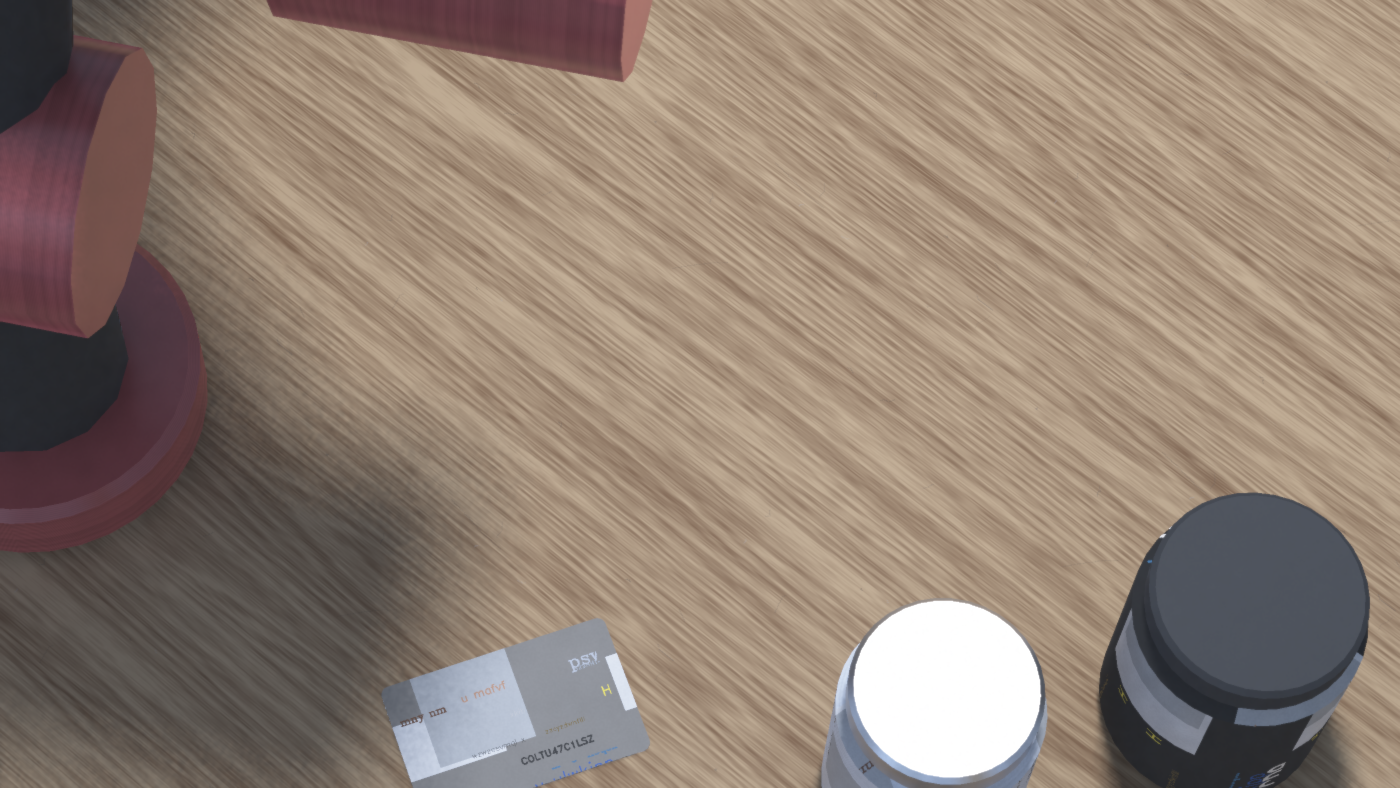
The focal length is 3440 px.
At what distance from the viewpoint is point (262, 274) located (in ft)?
4.33

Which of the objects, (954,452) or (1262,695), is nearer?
(1262,695)

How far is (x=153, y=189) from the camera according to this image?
133.3cm

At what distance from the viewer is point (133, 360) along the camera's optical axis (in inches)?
49.71

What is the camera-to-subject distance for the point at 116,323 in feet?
4.04

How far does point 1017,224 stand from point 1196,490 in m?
0.13

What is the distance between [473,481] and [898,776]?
227mm

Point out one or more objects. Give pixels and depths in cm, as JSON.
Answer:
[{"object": "jar", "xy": [1235, 644], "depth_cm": 115.3}]

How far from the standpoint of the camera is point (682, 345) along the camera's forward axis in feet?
4.30

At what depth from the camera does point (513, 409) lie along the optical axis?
129.8 cm

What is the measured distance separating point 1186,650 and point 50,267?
15.52 inches

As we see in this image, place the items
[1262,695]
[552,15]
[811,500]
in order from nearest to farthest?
[552,15] < [1262,695] < [811,500]

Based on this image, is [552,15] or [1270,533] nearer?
[552,15]

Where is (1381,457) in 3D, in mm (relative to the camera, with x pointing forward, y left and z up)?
(1302, -258, -24)

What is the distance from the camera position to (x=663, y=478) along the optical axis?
1.29m

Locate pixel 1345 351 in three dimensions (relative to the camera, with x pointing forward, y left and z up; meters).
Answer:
(1.320, -0.248, 0.016)

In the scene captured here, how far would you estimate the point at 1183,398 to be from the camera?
1.31 metres

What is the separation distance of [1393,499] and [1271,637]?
16.2 centimetres
